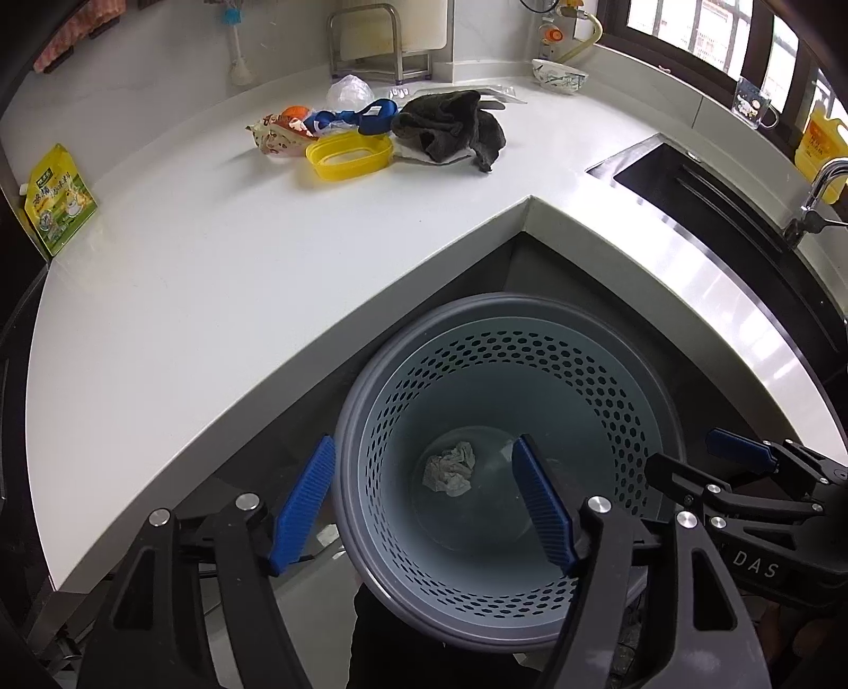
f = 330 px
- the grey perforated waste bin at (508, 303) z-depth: 0.245 m
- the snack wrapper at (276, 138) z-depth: 0.231 m
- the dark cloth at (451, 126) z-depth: 0.215 m
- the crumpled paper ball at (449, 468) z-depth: 0.400 m
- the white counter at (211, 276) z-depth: 0.177 m
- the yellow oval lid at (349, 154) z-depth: 0.253 m
